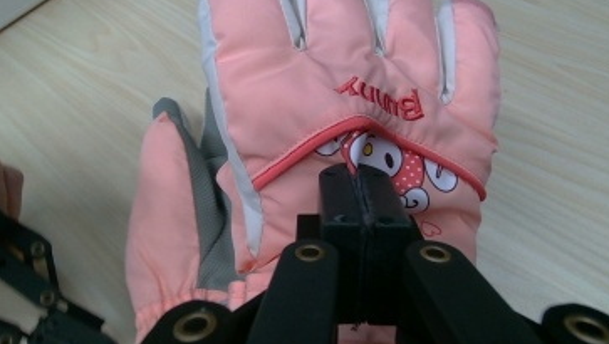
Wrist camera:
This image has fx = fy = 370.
### Quick one: depth of pixel (150, 84)?
A: 298 mm
B: 116 mm
C: 72 mm
D: 185 mm
A

### Looking at this photo, what's the depth of pixel (175, 282)?
A: 418 mm
B: 278 mm
C: 185 mm
D: 123 mm
C

### distance camera pixel (321, 158)
A: 373 mm
B: 60 mm
C: 110 mm
D: 203 mm
C

### how far away is pixel (150, 84) from pixel (321, 158)
A: 238 mm
B: 407 mm
A

### Which is the more distant of pixel (302, 187) and pixel (165, 267)?
A: pixel (302, 187)
B: pixel (165, 267)
B

